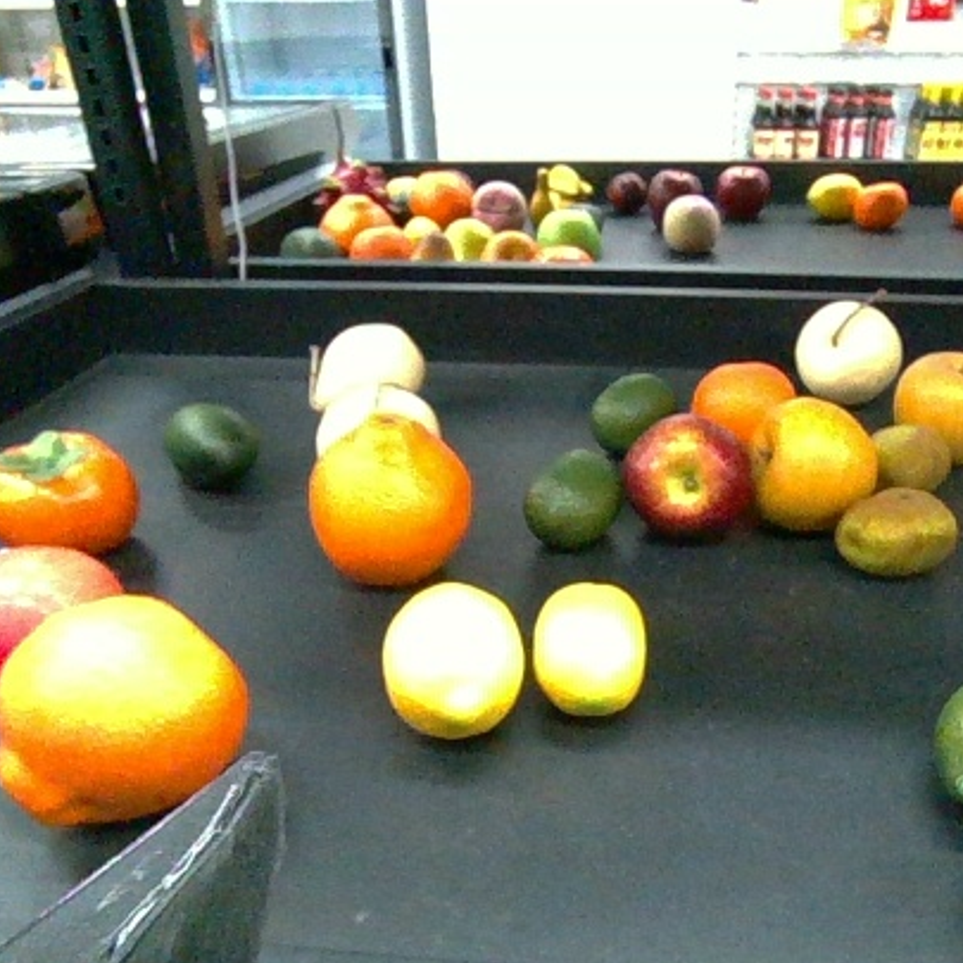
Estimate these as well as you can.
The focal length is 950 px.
The lemon measures 0.059 m across.
From the image, the width of the rounder yellow fruit is estimated at 0.070 m.
The desk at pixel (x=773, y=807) lies at roughly 0.434 m from the camera.
